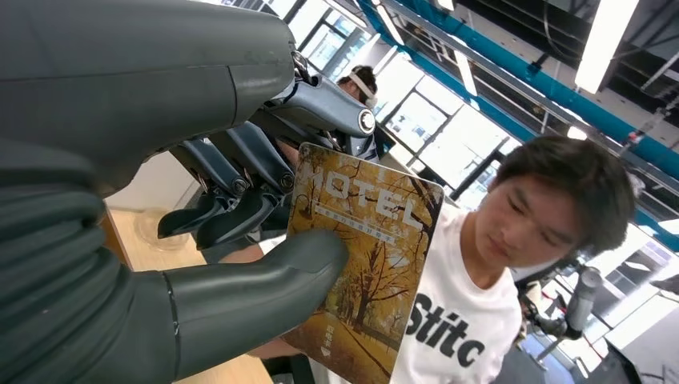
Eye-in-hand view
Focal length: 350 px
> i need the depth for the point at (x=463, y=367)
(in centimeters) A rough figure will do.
around 67 centimetres
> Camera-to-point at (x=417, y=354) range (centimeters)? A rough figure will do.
around 64 centimetres
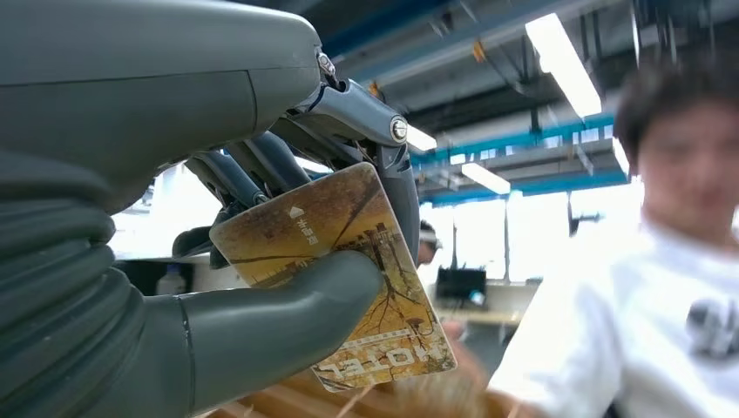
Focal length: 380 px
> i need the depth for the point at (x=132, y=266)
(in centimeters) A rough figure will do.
around 92 centimetres
